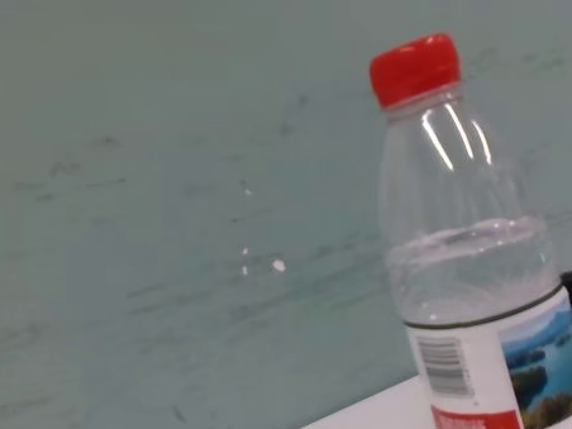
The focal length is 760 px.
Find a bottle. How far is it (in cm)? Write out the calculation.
Pixel: (478, 291)
Endpoints: (398, 308), (553, 261)
Apparent span = sqrt((553 - 398)^2 + (308 - 261)^2) = 162 px
Physical span: about 6.1 cm
Distance = focal length * physical span / apparent span = 760 * 6.1 / 162 = 28.6 cm
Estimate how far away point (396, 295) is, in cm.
30.2
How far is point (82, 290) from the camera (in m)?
0.514
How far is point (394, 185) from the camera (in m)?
0.291
